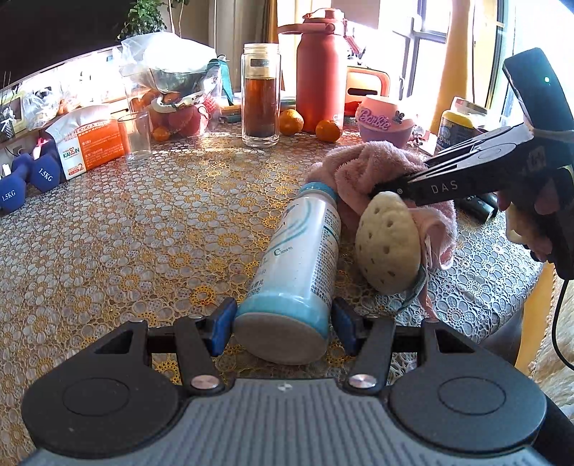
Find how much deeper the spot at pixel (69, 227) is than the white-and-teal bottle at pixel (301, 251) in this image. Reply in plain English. Estimated 0.096 m.
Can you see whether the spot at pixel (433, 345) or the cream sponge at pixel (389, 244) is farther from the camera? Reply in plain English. That's the cream sponge at pixel (389, 244).
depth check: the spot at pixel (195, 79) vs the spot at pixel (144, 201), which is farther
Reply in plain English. That's the spot at pixel (195, 79).
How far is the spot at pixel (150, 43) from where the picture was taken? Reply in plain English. Depth: 0.316 m.
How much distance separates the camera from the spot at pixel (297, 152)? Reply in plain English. Somewhere near 0.422 m.
